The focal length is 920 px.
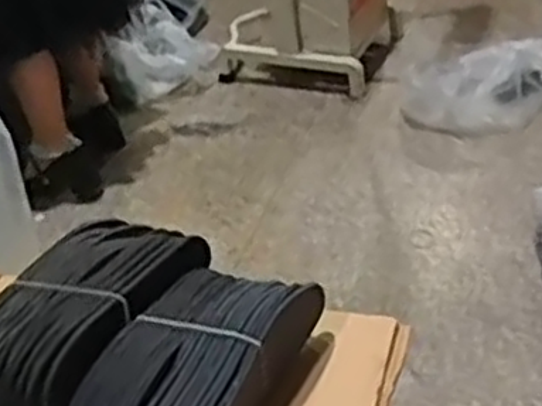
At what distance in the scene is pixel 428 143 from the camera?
2.24 m

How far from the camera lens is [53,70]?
2.02m

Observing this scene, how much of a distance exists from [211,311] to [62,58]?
160.1 centimetres

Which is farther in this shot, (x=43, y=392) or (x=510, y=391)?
(x=510, y=391)

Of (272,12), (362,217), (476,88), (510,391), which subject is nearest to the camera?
(510,391)

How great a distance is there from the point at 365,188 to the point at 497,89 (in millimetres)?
505

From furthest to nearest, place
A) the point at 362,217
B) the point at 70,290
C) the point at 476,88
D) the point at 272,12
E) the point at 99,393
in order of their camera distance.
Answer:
the point at 272,12, the point at 476,88, the point at 362,217, the point at 70,290, the point at 99,393

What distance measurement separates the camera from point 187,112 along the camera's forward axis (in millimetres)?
2540

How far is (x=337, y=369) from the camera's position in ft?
2.56

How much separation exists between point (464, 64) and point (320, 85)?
1.365ft

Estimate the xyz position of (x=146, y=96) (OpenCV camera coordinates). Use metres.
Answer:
(-0.335, -0.290, 2.546)

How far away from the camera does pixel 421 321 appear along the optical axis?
5.523 ft

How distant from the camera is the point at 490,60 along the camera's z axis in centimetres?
243.5

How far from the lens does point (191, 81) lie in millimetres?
2654

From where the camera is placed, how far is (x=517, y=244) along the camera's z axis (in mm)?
1833

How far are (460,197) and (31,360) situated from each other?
146.8 centimetres

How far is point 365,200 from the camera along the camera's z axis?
207.0 cm

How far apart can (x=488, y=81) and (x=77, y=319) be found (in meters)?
1.86

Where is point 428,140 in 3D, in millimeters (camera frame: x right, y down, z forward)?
(390, -155, 2251)

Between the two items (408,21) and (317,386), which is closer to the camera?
(317,386)

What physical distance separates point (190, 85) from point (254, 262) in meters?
0.96

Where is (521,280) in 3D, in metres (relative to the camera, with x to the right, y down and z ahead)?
(0.490, 0.154, 1.758)

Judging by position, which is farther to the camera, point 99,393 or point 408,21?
point 408,21
